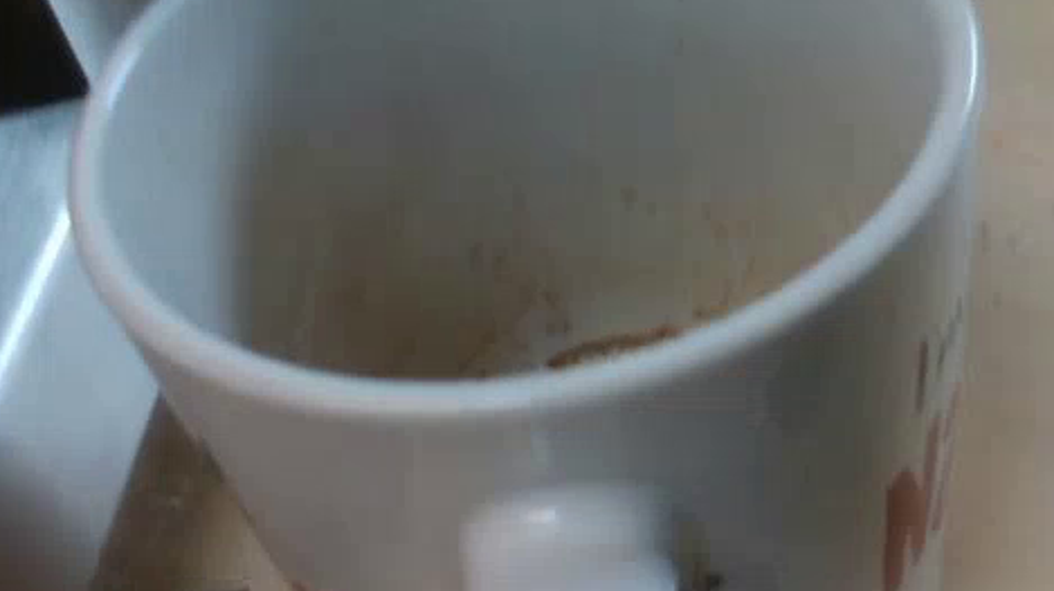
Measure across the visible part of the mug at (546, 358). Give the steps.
Real size: about 7.8 cm
Opposite edges: (263, 541), (981, 78)
Size in the image = sqrt((981 - 263)^2 + (541 - 78)^2) = 854 px
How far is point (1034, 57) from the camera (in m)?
0.264
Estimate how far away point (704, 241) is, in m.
0.184
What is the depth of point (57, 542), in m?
0.173
